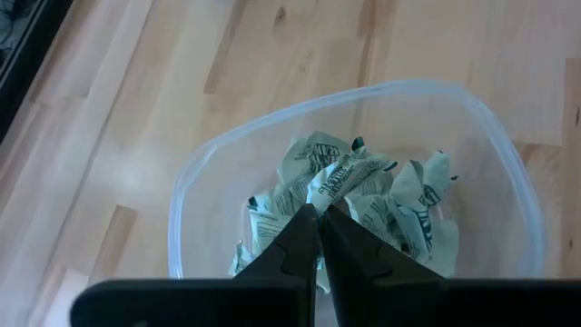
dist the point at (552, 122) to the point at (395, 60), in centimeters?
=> About 8.5cm
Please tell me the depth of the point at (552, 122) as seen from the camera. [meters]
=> About 0.142m
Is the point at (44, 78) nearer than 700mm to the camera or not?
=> Yes
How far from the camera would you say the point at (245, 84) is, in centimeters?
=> About 21.1cm
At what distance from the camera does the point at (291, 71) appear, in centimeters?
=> About 20.2cm
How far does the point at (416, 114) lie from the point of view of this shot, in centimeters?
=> About 16.4cm
